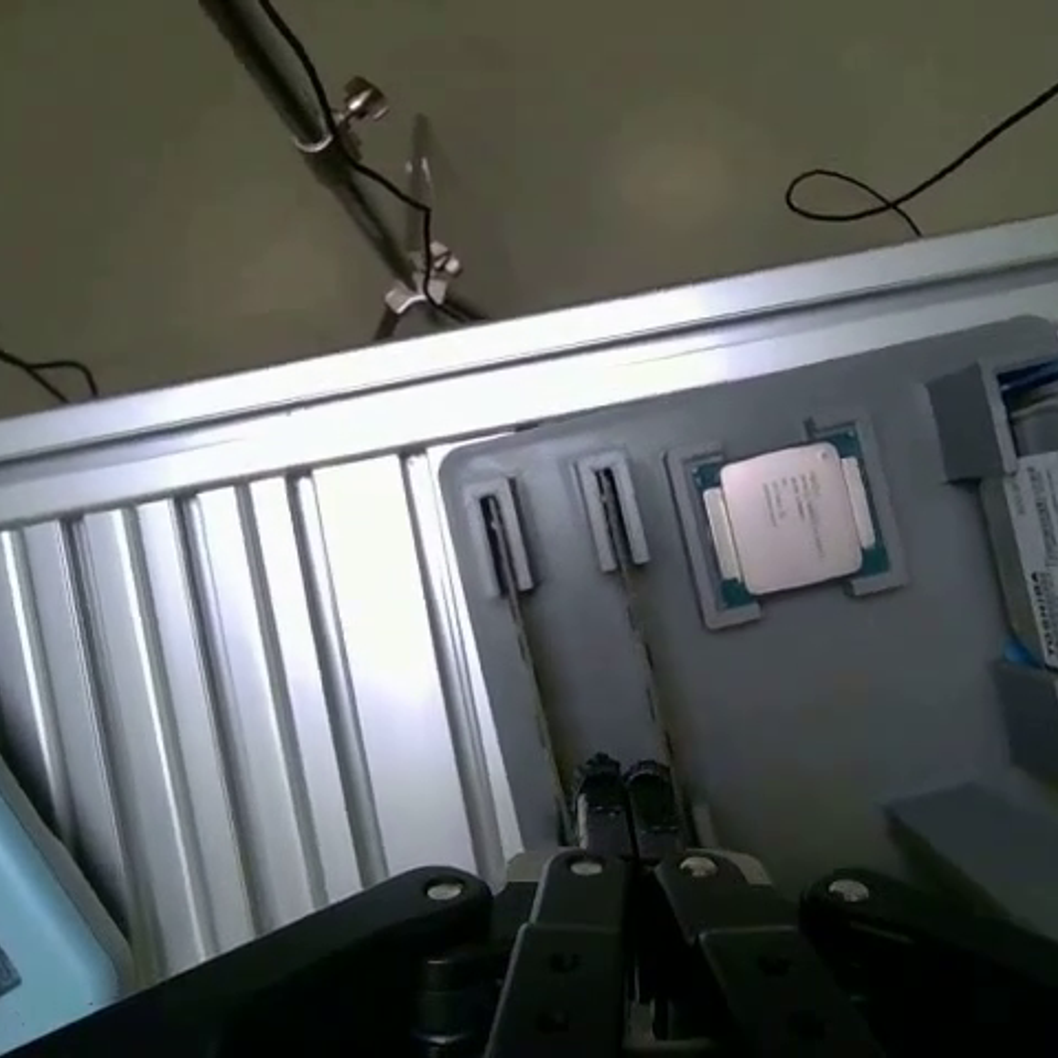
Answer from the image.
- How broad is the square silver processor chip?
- 5 cm
